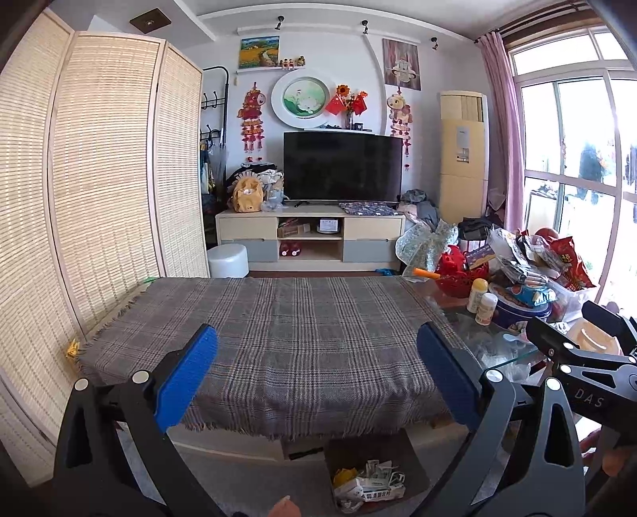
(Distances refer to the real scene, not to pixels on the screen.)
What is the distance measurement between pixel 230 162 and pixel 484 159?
233.4 centimetres

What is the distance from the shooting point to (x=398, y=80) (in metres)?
1.923

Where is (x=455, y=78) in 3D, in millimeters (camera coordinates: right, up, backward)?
(1482, 1945, -1832)

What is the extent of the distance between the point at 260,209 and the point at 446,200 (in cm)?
161.1

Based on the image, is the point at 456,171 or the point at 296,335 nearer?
the point at 296,335

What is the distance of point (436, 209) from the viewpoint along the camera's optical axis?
6.719ft

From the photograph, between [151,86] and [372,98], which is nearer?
[151,86]

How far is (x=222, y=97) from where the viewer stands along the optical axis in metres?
1.889

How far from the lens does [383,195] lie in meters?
2.179

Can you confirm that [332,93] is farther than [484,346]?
Yes

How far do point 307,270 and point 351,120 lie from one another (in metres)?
1.453

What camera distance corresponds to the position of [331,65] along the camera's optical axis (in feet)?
6.146

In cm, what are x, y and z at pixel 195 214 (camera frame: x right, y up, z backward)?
(-72.1, 24.0, -128.3)

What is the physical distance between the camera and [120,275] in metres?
0.739

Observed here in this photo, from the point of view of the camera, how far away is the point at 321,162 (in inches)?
81.85

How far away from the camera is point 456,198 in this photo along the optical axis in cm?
188.8

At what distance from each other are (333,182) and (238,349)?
1.872 meters
